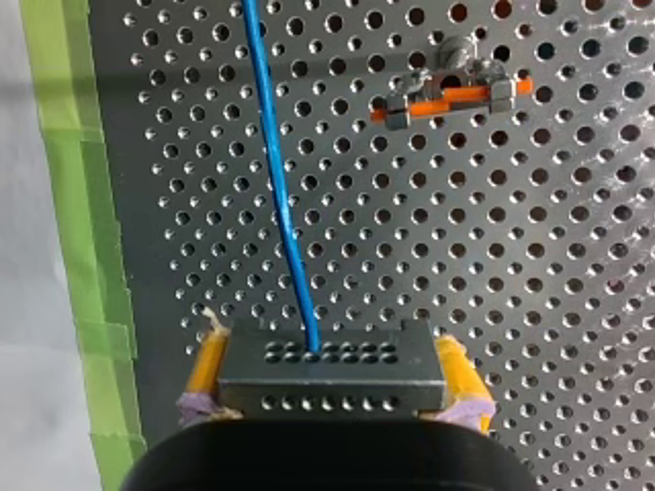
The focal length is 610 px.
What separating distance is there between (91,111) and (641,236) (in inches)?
12.01

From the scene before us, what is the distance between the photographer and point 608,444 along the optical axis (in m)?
0.358

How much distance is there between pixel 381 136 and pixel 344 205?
43 millimetres

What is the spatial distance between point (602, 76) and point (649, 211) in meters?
0.072

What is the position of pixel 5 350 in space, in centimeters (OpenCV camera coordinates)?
(-23.0, 7.5, 43.9)

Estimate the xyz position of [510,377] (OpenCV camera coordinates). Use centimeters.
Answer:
(10.6, 7.6, 35.6)

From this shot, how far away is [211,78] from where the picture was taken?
0.332 m

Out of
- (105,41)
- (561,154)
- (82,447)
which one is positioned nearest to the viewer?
(561,154)

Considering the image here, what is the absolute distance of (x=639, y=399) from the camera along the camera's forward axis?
34.4 centimetres

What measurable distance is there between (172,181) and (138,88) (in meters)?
0.054

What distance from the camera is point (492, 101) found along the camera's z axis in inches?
5.98

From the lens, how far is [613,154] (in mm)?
305

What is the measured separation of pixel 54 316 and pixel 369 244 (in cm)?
22.4

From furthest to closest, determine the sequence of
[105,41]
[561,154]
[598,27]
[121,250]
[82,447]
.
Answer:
[82,447] > [121,250] > [105,41] > [561,154] > [598,27]

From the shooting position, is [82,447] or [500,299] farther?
[82,447]

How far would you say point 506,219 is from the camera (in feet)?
1.068

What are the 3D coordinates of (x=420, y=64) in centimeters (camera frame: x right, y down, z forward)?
(4.6, -9.0, 31.0)

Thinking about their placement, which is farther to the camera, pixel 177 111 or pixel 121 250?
pixel 121 250

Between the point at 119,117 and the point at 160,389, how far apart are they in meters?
0.181

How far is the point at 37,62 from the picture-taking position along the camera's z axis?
35.1cm

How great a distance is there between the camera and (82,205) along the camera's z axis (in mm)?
377

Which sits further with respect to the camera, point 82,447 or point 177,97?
point 82,447

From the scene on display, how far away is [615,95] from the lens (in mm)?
295
